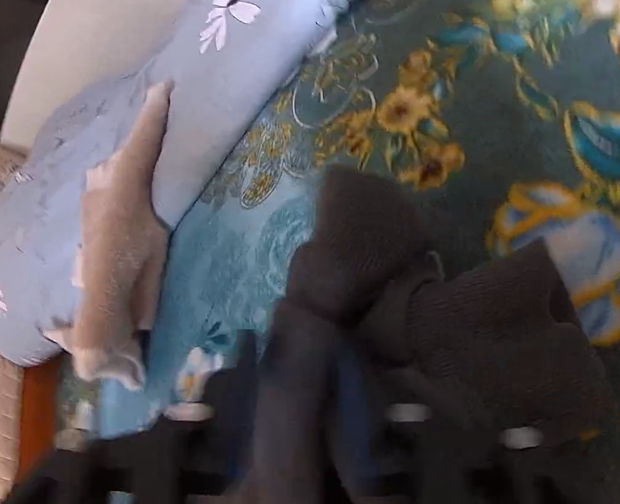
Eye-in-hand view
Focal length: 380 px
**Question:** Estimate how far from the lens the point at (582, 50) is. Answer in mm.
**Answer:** Roughly 131 mm from the viewpoint.

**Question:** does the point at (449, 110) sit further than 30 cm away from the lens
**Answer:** no

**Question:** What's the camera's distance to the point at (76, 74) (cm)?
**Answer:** Maybe 120.7 cm.

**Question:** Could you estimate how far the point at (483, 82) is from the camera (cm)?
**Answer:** That's 17.6 cm.

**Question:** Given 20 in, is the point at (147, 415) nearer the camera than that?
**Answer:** yes

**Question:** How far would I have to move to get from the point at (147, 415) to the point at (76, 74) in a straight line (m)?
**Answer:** The distance is about 1.435 m.

